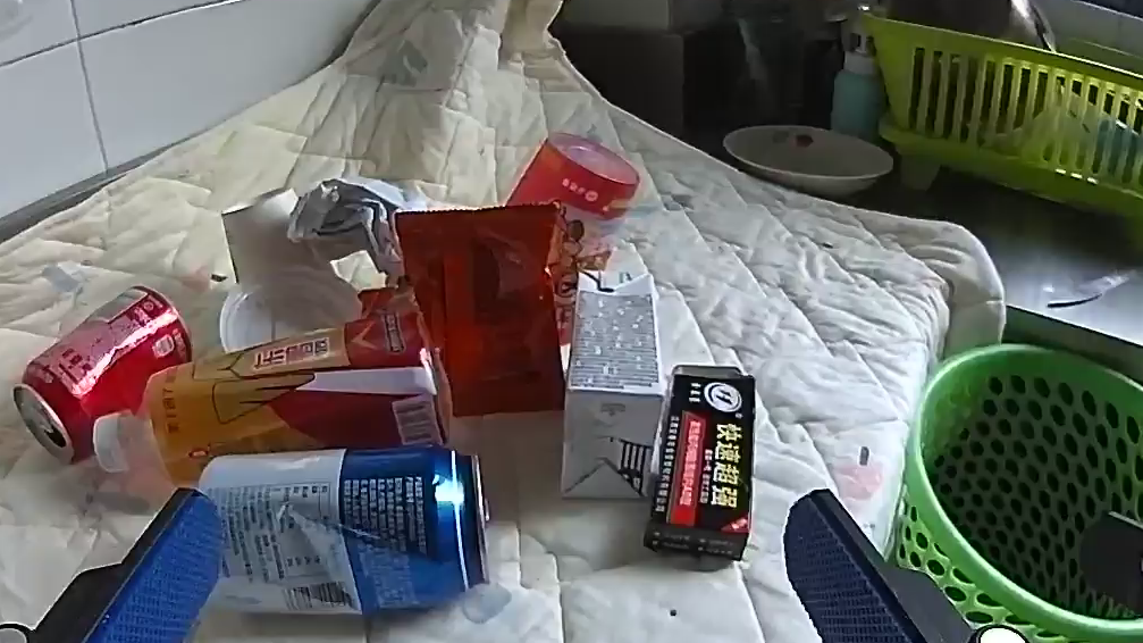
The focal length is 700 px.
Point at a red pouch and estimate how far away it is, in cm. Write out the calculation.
Location: (482, 269)
Opposite edges: (479, 210), (489, 413)
Apparent size = √((489 − 479)² + (413 − 210)²) = 203 px
Actual size ≈ 10.8 cm
Depth = focal length × actual size ÷ apparent size = 700 × 10.8 ÷ 203 = 37.2 cm
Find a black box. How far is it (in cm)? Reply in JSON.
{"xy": [709, 424], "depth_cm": 32.5}
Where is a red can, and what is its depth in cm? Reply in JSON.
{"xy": [98, 372], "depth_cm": 34.3}
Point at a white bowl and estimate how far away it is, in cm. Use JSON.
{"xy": [823, 151], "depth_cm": 72.0}
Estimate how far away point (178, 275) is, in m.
0.501
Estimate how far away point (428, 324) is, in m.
0.363
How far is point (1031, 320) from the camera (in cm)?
43.4
